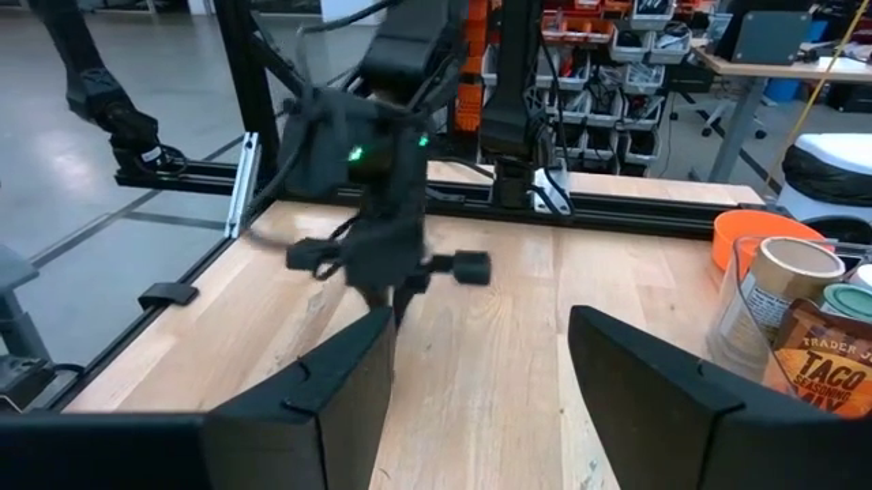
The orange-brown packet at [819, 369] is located 32cm from the end effector's fingertips.
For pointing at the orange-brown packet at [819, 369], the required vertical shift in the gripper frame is down.
